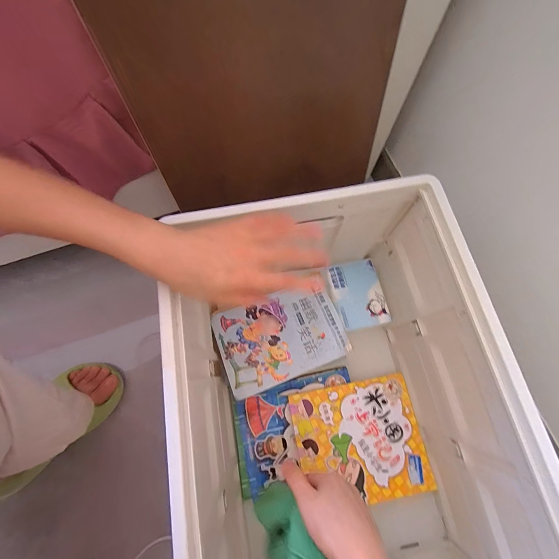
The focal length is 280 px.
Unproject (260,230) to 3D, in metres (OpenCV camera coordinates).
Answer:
(-0.020, -0.052, 0.297)

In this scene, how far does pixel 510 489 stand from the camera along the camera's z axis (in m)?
0.302

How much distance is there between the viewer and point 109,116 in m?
0.336

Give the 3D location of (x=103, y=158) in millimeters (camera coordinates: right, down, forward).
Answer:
(-231, -159, 371)

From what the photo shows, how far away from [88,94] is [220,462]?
1.553 ft

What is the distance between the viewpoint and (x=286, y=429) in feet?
1.597

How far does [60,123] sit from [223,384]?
0.415 metres

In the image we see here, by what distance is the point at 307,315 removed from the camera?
1.589 ft

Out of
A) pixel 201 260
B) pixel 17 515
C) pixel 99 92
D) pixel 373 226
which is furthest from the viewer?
pixel 17 515

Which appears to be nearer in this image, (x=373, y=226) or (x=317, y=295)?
(x=373, y=226)

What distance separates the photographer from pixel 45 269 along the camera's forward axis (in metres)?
0.595

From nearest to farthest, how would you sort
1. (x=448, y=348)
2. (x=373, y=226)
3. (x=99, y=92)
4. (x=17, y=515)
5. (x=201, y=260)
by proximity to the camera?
(x=201, y=260) → (x=99, y=92) → (x=448, y=348) → (x=373, y=226) → (x=17, y=515)

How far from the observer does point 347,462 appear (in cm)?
46.2

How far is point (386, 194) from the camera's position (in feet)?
1.133

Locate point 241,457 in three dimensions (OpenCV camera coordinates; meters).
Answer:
(-0.065, 0.302, 0.478)

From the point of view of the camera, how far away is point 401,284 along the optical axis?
0.476 metres

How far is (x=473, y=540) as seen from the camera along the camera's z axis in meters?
0.377

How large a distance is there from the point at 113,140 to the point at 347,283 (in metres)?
0.422

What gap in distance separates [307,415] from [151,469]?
1.027ft

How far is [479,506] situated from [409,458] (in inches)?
4.76

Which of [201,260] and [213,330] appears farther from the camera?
[213,330]

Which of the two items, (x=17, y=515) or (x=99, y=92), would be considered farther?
(x=17, y=515)

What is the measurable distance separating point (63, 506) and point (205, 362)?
1.278 ft
